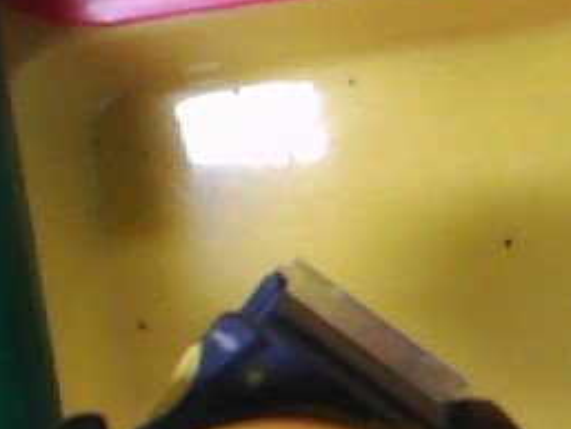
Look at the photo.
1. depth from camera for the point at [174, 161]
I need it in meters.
0.223
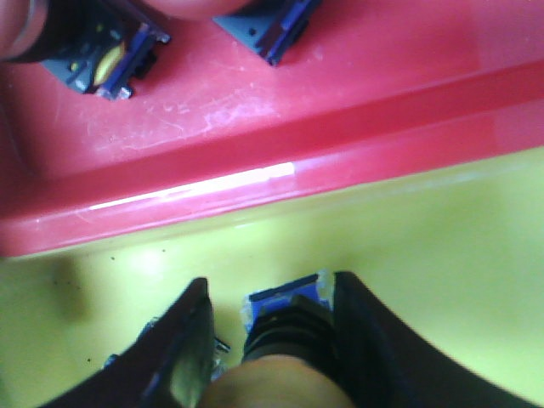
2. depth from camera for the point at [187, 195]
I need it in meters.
0.137
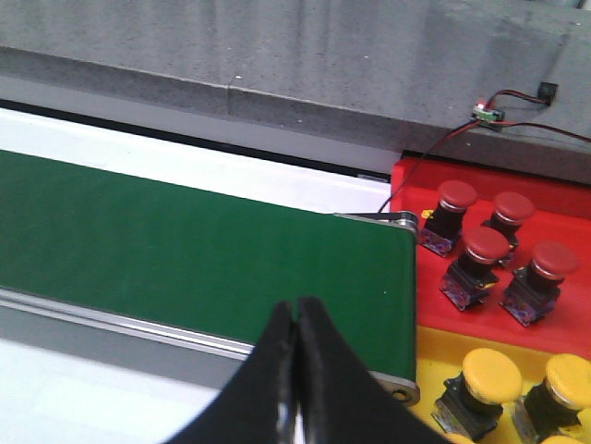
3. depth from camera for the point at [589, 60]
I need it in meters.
0.711
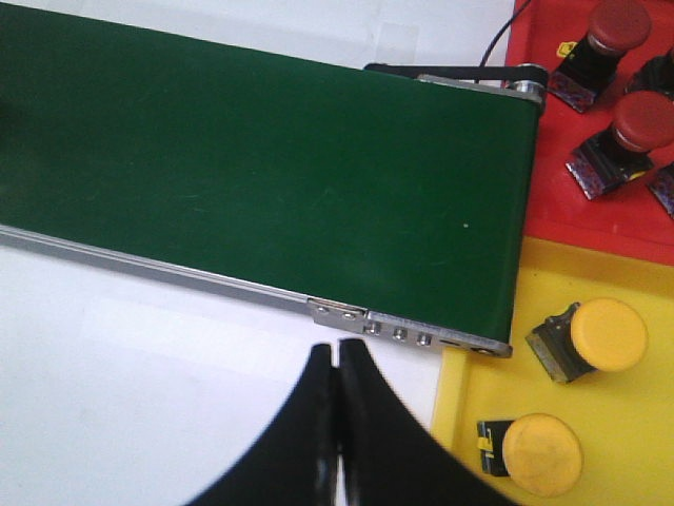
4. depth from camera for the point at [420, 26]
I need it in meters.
0.423
